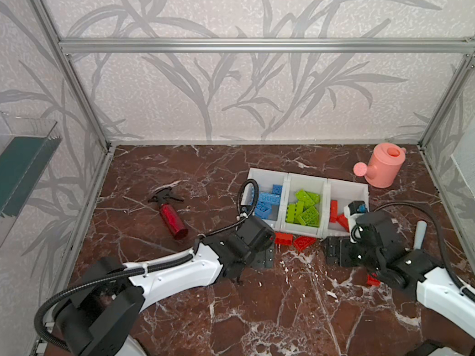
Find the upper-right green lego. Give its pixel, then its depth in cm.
(302, 195), 105.8 cm
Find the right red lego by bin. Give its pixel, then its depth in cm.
(301, 243), 95.3 cm
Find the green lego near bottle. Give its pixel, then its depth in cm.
(291, 208), 101.3 cm
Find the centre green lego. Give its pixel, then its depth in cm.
(311, 217), 98.2 cm
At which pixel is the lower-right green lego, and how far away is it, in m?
(300, 218), 0.968 m
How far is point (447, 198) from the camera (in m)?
1.133
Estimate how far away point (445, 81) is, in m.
1.086
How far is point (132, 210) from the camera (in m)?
1.044
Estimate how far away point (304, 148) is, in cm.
122.0
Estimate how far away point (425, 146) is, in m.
1.253
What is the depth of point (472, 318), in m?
0.491
